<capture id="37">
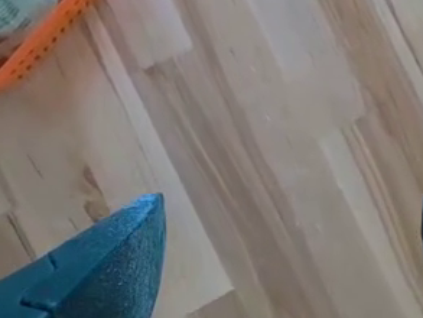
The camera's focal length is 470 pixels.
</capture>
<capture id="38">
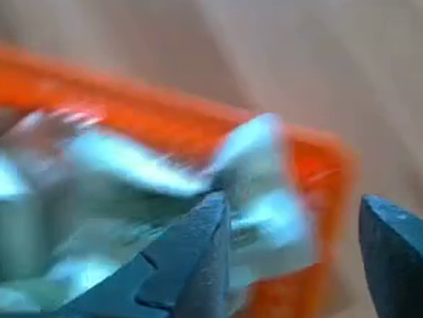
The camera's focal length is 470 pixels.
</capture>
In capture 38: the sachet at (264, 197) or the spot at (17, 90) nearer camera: the sachet at (264, 197)
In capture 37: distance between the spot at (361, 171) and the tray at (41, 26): 0.206 meters
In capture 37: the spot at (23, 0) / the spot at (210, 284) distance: 0.186 meters
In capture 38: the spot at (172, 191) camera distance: 0.121 meters
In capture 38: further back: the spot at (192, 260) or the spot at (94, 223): the spot at (94, 223)
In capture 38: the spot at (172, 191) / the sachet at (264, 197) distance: 0.023 meters
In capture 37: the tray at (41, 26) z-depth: 0.246 meters
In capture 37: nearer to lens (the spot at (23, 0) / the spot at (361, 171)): the spot at (23, 0)
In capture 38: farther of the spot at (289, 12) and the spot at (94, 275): the spot at (289, 12)
